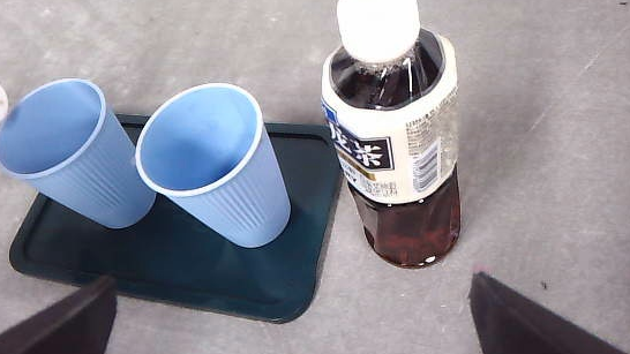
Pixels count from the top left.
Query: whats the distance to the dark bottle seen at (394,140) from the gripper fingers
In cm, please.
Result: approx 11.7 centimeters
